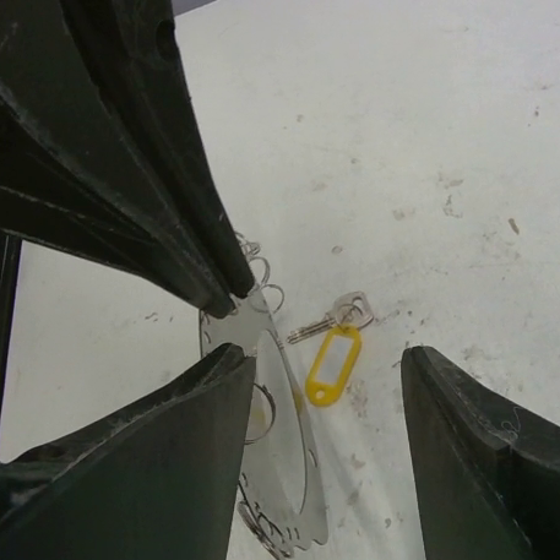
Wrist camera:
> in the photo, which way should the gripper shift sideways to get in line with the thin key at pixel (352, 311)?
Right.
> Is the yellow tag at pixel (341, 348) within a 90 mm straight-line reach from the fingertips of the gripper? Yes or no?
No.
